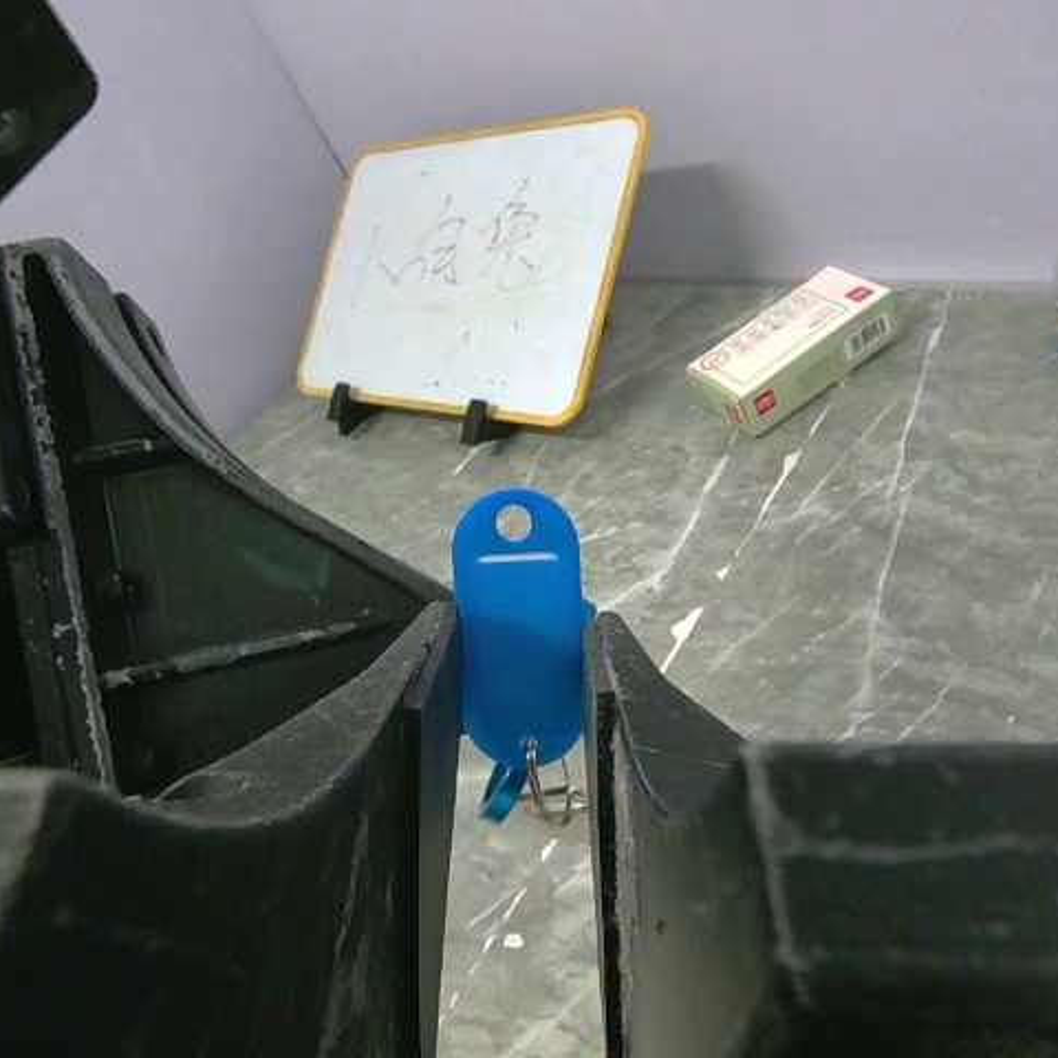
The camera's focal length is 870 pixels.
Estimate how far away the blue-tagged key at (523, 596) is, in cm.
15.3
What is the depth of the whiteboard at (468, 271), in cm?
63.3
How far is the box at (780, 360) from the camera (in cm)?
48.8
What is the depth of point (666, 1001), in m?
0.063
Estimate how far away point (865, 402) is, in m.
0.493
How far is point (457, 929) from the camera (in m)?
0.359
